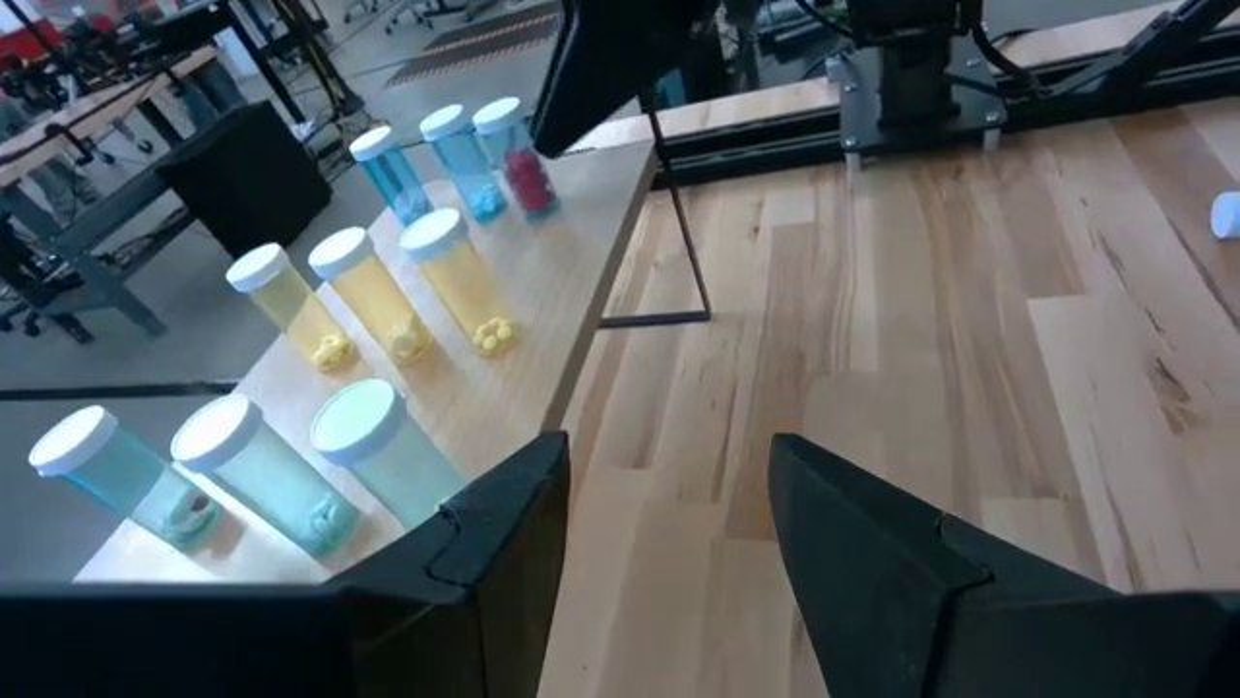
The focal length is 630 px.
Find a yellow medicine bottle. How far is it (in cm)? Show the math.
Position in the image: (345, 264)
Edges: (327, 237), (425, 349)
Apparent size = √((425 − 327)² + (349 − 237)²) = 149 px
True size ≈ 6.4 cm
Depth = focal length × true size ÷ apparent size = 630 × 6.4 ÷ 149 = 27.1 cm
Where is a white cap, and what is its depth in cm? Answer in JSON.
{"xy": [74, 439], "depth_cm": 21.5}
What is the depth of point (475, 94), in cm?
362.3
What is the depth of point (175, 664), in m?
0.035
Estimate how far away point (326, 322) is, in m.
0.309
